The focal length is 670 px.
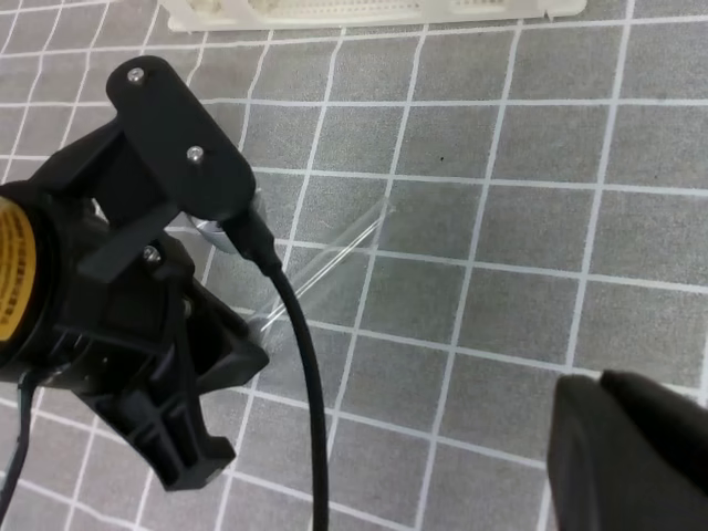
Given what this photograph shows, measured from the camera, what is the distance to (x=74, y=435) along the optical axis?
0.37m

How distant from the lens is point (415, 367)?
0.29 meters

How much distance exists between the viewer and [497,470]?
269 millimetres

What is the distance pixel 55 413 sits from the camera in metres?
0.38

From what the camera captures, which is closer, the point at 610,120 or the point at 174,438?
the point at 174,438

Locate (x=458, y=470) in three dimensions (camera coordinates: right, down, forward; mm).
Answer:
(47, 76, 276)

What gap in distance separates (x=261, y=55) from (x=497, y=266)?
0.19m

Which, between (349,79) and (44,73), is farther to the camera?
(44,73)

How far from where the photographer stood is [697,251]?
0.846ft

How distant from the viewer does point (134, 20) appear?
1.439 ft

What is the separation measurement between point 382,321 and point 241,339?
65mm

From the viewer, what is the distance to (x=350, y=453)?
0.976ft

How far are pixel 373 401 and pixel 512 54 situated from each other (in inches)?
6.75

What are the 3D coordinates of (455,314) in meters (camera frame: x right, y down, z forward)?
(0.049, 0.013, 0.294)

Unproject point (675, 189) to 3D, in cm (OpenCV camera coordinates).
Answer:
(13.1, -3.7, 26.7)

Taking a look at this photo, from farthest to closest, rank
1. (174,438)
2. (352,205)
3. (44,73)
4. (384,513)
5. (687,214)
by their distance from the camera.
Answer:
(44,73) > (352,205) > (384,513) > (687,214) > (174,438)

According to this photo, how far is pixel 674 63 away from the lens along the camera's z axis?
28.0cm

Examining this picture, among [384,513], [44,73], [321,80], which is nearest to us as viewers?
[384,513]

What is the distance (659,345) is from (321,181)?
174 mm

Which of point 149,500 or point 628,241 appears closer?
point 628,241

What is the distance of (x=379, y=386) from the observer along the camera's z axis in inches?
11.81

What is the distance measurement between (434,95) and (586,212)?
0.10m

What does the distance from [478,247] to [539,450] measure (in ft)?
0.29
